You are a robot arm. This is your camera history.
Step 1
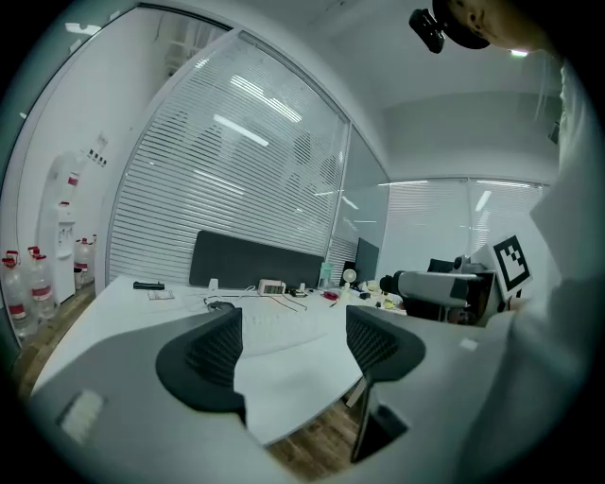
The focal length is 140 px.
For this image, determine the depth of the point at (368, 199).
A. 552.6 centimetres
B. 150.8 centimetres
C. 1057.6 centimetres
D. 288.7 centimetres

B.

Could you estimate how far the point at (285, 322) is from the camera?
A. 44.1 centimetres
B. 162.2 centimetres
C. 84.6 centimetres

A.

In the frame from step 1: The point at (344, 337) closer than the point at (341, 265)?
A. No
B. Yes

B.

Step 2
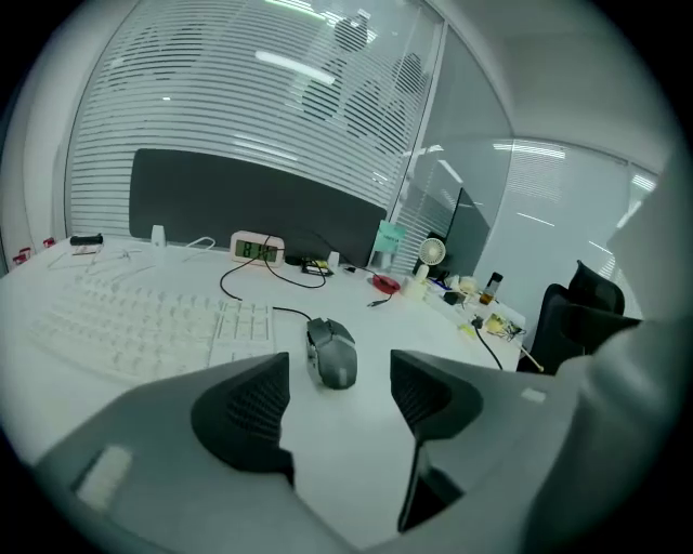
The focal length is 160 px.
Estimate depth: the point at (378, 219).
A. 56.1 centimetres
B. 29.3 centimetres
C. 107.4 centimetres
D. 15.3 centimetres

A.

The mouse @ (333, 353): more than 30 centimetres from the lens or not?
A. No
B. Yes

A.

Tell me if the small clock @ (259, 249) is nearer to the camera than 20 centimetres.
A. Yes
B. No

B.

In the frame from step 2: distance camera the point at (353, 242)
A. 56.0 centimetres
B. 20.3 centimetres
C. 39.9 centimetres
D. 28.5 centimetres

A.

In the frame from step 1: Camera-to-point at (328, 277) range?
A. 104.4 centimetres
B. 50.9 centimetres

A.

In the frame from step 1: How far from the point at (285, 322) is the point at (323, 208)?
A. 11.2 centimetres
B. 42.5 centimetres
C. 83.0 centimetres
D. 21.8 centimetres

C.

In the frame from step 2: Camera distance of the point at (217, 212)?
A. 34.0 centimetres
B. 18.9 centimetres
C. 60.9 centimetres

A.

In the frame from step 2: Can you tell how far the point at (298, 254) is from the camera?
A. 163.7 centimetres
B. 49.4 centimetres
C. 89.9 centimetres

B.

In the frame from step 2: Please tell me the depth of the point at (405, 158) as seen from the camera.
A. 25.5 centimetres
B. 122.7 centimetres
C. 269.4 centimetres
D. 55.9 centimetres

D.

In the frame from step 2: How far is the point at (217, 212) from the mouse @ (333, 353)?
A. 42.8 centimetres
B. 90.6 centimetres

A.

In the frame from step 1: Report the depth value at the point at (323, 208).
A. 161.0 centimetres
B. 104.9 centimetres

B.

